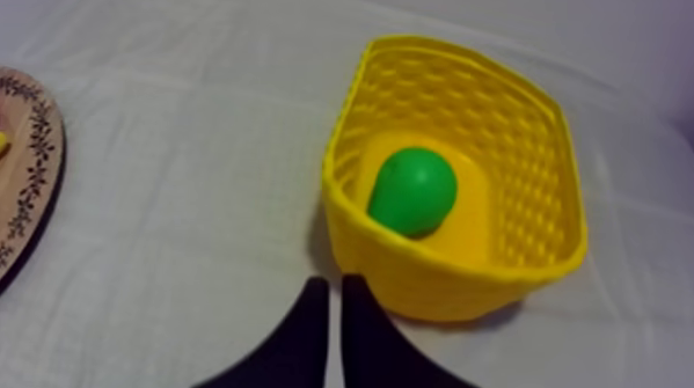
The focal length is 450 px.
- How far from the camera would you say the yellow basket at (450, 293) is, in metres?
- 0.262 metres or so.
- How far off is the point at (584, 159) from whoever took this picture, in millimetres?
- About 488 millimetres.
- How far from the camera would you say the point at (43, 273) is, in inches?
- 10.5 inches.
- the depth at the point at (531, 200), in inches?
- I'd say 13.9 inches.
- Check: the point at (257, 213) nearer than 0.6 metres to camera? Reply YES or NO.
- YES.
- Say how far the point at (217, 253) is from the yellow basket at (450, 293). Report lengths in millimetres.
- 165 millimetres or so.
